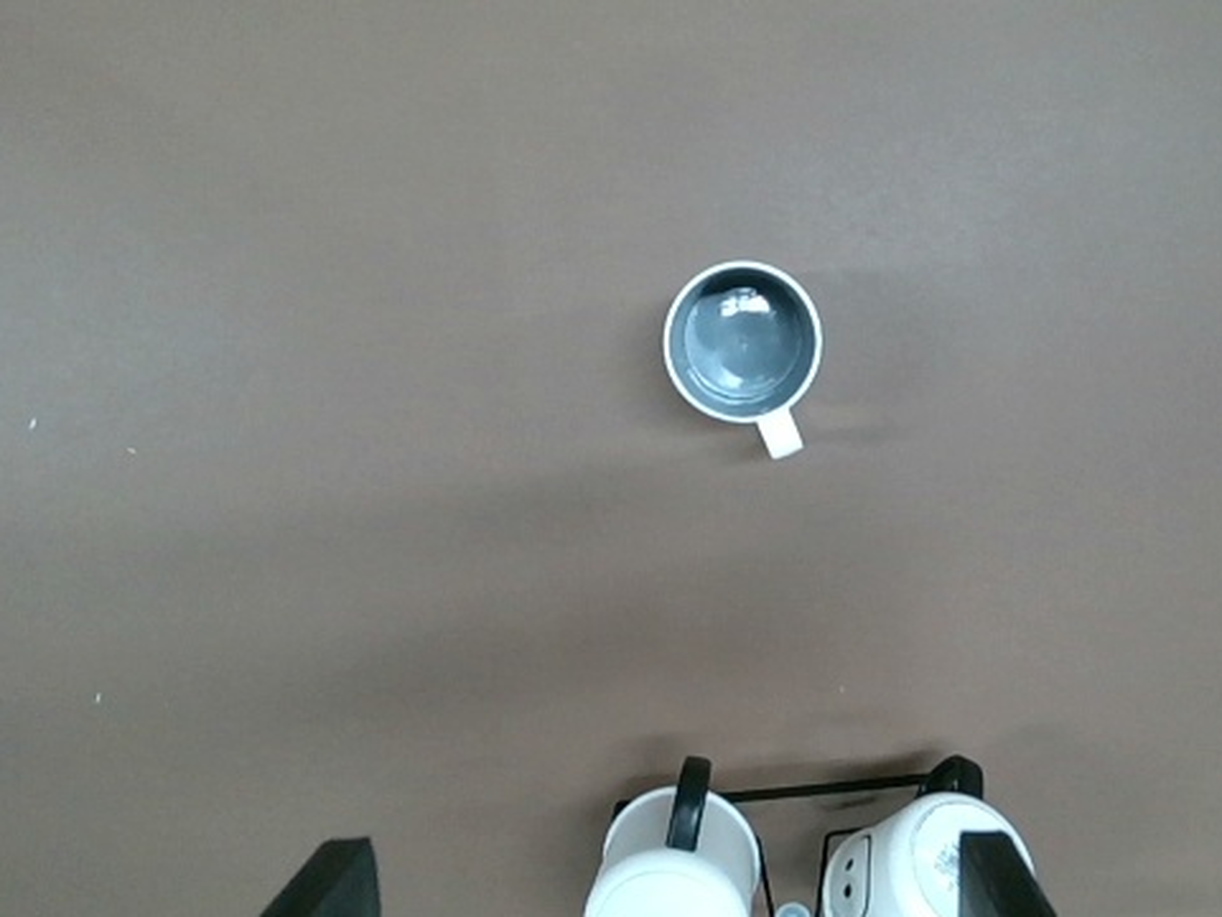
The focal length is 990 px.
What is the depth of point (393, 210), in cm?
59.3
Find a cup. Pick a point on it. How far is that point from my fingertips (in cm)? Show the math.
Where the fingertips would meet: pixel (669, 852), depth: about 16.4 cm
Cup: pixel (742, 347), depth: about 59.2 cm
Ahead = object depth - fingertip depth = 59.2 - 16.4 = 42.8 cm
Right of the fingertips: about 1.5 cm
Down from the fingertips: about -14.7 cm
Distance = sqrt(ahead^2 + right^2 + down^2) = sqrt(42.8^2 + 1.5^2 + (-14.7)^2) = 45.3 cm
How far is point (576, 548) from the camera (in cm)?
62.7
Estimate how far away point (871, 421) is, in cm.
60.7
